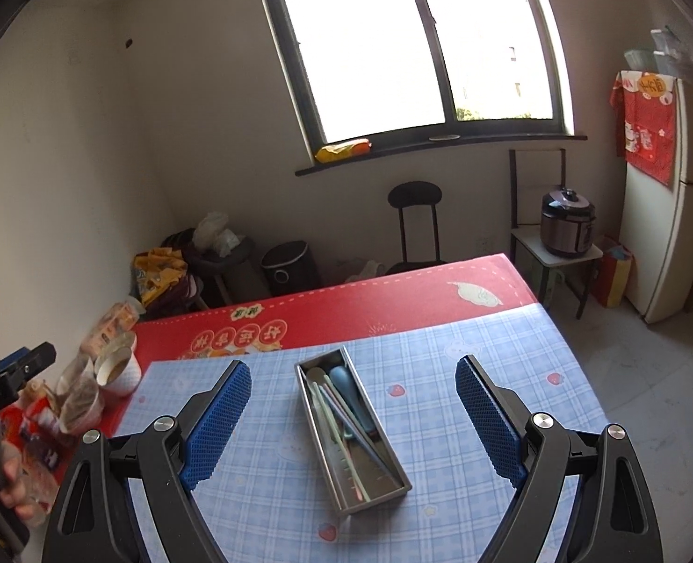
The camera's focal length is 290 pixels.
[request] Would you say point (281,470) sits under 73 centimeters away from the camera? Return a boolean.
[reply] true
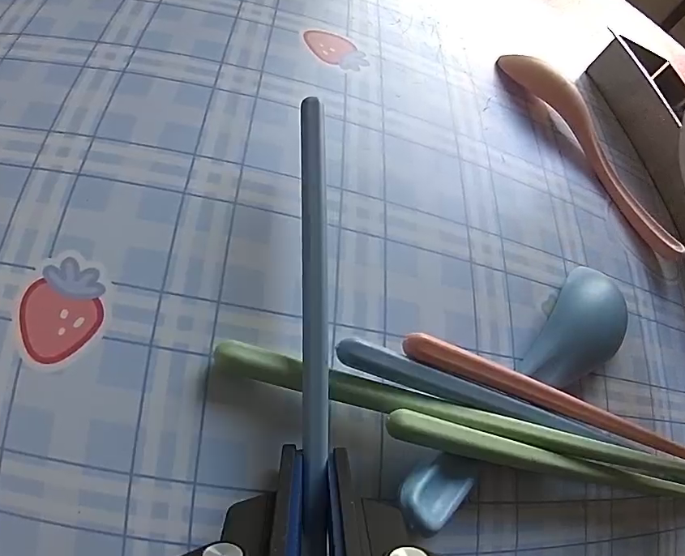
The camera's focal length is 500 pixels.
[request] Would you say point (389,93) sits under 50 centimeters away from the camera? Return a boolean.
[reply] true
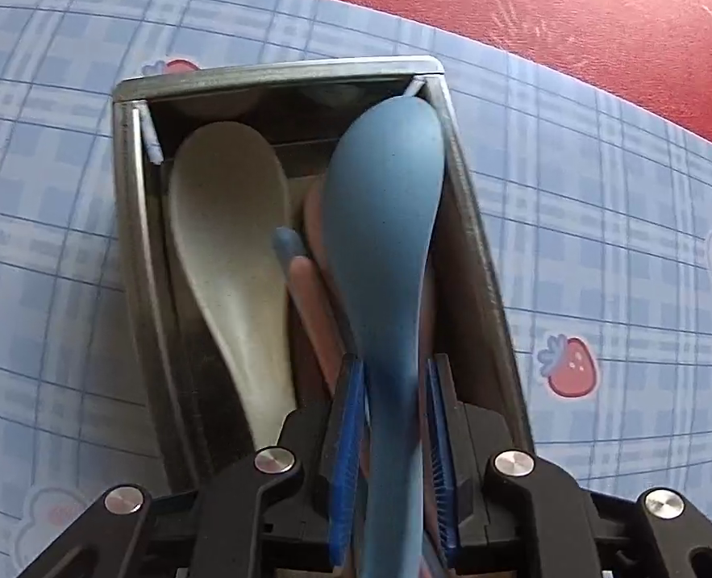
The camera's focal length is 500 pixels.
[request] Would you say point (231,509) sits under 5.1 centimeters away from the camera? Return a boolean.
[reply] false
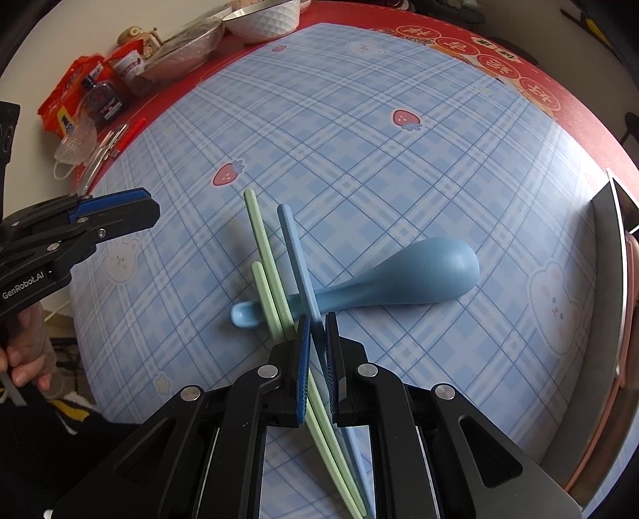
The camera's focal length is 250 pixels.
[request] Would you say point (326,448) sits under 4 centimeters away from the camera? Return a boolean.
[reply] false
